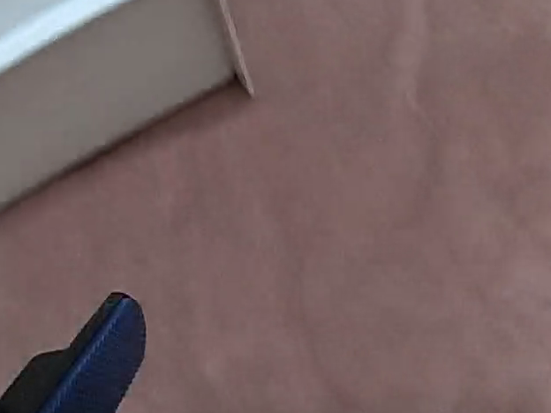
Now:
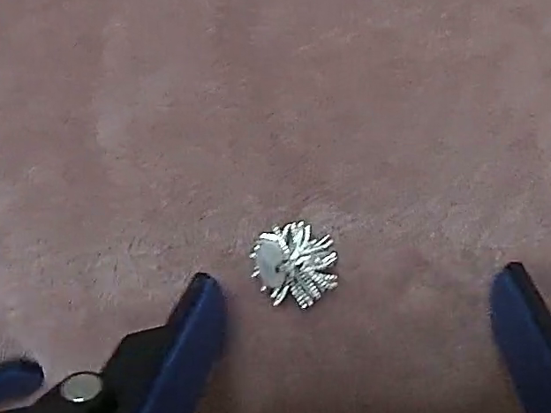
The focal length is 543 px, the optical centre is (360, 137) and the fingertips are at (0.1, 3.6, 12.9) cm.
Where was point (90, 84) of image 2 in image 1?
[187, 333]
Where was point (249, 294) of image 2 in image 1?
out of view
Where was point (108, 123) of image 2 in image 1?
[208, 362]
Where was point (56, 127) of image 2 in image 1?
[166, 362]
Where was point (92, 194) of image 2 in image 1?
[207, 411]
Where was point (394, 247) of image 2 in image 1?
out of view
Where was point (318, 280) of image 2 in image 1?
out of view
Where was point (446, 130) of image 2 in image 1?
[431, 369]
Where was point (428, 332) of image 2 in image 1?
out of view
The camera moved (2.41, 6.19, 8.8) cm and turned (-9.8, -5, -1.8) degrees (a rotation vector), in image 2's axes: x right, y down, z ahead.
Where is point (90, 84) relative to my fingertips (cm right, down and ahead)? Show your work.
Same point in image 1: (187, 333)
Lens distortion: noticeable, but triangulation still works here
Corrected for the turn = (187, 333) rotated by (9.8, 5, 1.8) degrees = (240, 226)
Disparity in x = 240 − 90 = 150 px
Pixels from centre = 240 − 360 = -120 px
Depth = (focal length × move right − pixels from centre × move ahead) / disparity = (543 × 2.41 − (-120) × 8.8) / 150 = (1308.63 − (-1056)) / 150 = 2364.63 / 150 = 15.8 cm
Right of the camera ≈ -8.6 cm
Down from the camera ≈ -1.7 cm
From the fingertips = (right, down, depth) − fingertips = (-8.6, -1.7, 15.8) − (0.1, 3.6, 12.9) = (-8.7, -5.3, 2.9) cm
Would the fingertips close on that exact spot? no
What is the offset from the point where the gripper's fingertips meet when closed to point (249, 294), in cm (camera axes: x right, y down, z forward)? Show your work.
Same point in image 1: out of view, so can't triangulate
Estimated depth ≈ 11.9 cm
Right of the camera ≈ -2.5 cm
Down from the camera ≈ 3.6 cm
From the fingertips = (right, down, depth) − fingertips = (-2.5, 3.6, 11.9) − (0.1, 3.6, 12.9) = (-2.6, 0.0, -1.0) cm
Would the fingertips close on that exact spot? maybe
